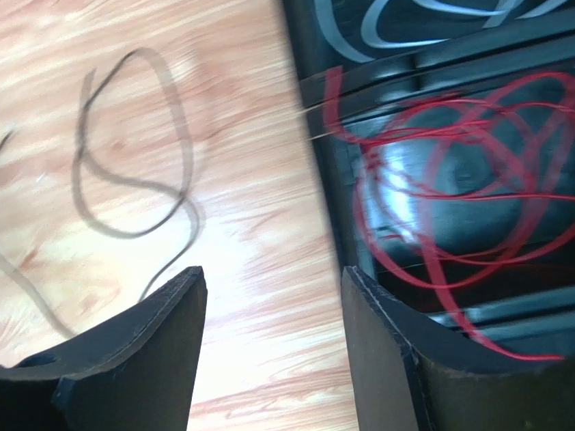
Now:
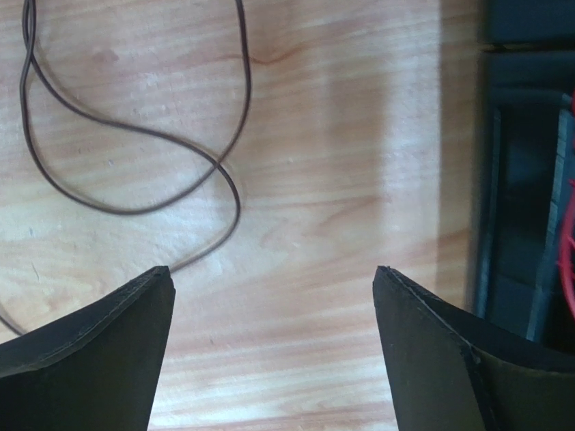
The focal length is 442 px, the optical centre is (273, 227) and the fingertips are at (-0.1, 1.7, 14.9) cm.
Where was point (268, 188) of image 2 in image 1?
[214, 212]
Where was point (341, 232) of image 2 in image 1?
[262, 236]
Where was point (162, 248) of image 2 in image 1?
[154, 258]
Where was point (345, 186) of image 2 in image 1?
[258, 206]
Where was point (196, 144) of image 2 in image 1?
[170, 188]
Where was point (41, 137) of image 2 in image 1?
[85, 193]
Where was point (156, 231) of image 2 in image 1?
[149, 246]
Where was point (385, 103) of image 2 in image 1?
[272, 154]
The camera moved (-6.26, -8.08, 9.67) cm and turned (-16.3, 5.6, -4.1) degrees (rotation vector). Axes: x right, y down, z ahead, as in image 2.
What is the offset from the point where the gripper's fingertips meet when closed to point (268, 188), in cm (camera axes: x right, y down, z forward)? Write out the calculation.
Match in image 1: (214, 212)
Lens distortion: small
Corrected for the turn = (214, 212) rotated by (16.3, -5.6, 4.1) degrees = (171, 74)
Shift in y = 74 - 188 = -114 px
Pixels from centre = 74 - 227 = -153 px
Depth = (focal length · move down - pixels from centre · move ahead) / shift = (442 · (-8.08) - (-153) · 9.67) / (-114) = (-3571.36 - (-1479.51)) / (-114) = -2091.85 / (-114) = 18.3 cm
Right of the camera = (x - centre x) · depth / focal length = (268 - 273) · 18.3 / 442 = -0.2 cm
Down from the camera = (y - centre y) · depth / focal length = (188 - 227) · 18.3 / 442 = -1.6 cm
Offset = (right, down, depth) - fingertips = (-0.2, -1.6, 18.3) - (-0.1, 1.7, 14.9) = (-0.1, -3.3, 3.4) cm
Between the fingers? no
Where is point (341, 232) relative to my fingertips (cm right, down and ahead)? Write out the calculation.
Match in image 1: (262, 236)
Lens distortion: small
Corrected for the turn = (262, 236) rotated by (16.3, -5.6, 4.1) degrees = (221, 105)
Shift in y = 105 - 232 = -127 px
Pixels from centre = 105 - 227 = -122 px
Depth = (focal length · move down - pixels from centre · move ahead) / shift = (442 · (-8.08) - (-122) · 9.67) / (-127) = (-3571.36 - (-1179.74)) / (-127) = -2391.62 / (-127) = 18.8 cm
Right of the camera = (x - centre x) · depth / focal length = (341 - 273) · 18.8 / 442 = 2.9 cm
Down from the camera = (y - centre y) · depth / focal length = (232 - 227) · 18.8 / 442 = 0.2 cm
Offset = (right, down, depth) - fingertips = (2.9, 0.2, 18.8) - (-0.1, 1.7, 14.9) = (3.0, -1.5, 3.9) cm
Between the fingers? no
